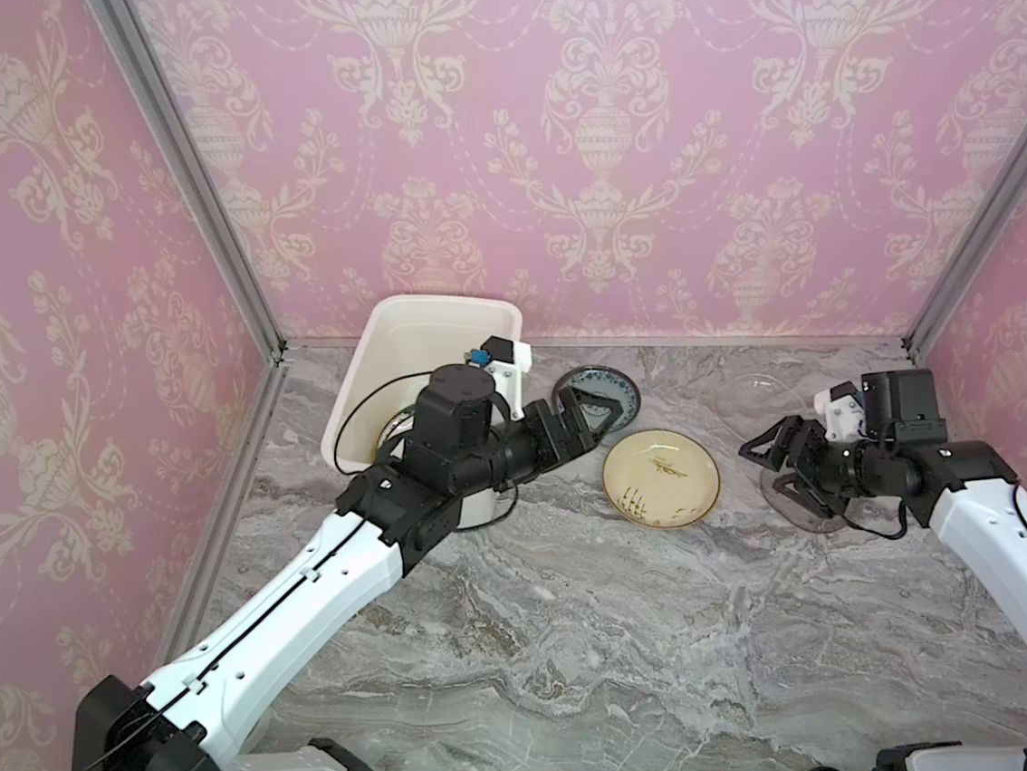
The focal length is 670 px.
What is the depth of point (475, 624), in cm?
90.5
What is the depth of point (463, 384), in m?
0.571
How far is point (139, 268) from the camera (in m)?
0.891
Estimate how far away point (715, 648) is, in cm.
88.4
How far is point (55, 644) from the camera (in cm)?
75.4
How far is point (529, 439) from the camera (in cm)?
65.1
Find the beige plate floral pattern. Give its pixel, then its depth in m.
(662, 477), 1.045 m
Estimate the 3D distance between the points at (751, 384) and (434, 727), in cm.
72.1
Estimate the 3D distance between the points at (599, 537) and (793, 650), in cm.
29.9
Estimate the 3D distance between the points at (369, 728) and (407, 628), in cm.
12.8
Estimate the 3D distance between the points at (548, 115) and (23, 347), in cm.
68.6
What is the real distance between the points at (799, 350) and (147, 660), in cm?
114.2
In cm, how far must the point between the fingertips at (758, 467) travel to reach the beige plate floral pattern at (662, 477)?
23.5
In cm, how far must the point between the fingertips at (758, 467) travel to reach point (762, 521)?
20.5
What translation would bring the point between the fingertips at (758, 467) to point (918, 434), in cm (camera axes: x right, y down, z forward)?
9.6, -4.8, -19.2
